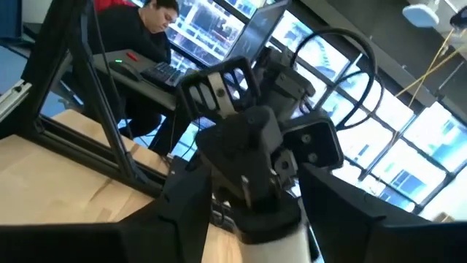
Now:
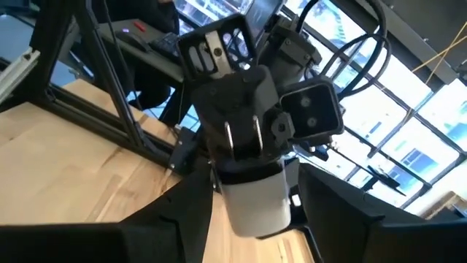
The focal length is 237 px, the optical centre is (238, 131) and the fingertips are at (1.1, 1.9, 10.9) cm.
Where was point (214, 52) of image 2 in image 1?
[217, 93]
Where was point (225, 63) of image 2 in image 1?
[228, 104]
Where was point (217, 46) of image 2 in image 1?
[219, 87]
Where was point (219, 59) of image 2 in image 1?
[221, 99]
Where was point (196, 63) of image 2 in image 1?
[197, 101]
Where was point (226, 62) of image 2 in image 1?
[229, 103]
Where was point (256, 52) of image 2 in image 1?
[257, 92]
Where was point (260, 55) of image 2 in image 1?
[259, 92]
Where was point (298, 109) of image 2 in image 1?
[299, 144]
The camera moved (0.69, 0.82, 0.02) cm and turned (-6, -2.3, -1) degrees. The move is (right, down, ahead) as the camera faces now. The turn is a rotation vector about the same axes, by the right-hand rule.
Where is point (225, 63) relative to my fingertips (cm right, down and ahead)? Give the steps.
Same point in image 1: (228, 104)
Lens distortion: small, but there's too little parallax to triangulate reliably
Depth by eye ≈ 17.6 cm
Right of the camera = (x - centre x) × depth / focal length = (225 - 238) × 17.6 / 237 = -1.0 cm
Down from the camera = (y - centre y) × depth / focal length = (63 - 131) × 17.6 / 237 = -5.0 cm
From the fingertips = (right, down, depth) - fingertips = (-1.0, -5.0, 17.6) - (1.1, 1.9, 10.9) = (-2.1, -6.9, 6.7) cm
Would closing now pinch that exact spot? no
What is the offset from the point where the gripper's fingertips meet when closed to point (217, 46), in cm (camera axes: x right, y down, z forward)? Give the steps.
Same point in image 1: (219, 87)
Lens distortion: small, but there's too little parallax to triangulate reliably
Depth by eye ≈ 17.4 cm
Right of the camera = (x - centre x) × depth / focal length = (217 - 238) × 17.4 / 237 = -1.5 cm
Down from the camera = (y - centre y) × depth / focal length = (46 - 131) × 17.4 / 237 = -6.2 cm
From the fingertips = (right, down, depth) - fingertips = (-1.5, -6.2, 17.4) - (1.1, 1.9, 10.9) = (-2.6, -8.1, 6.5) cm
Would closing now pinch that exact spot? no
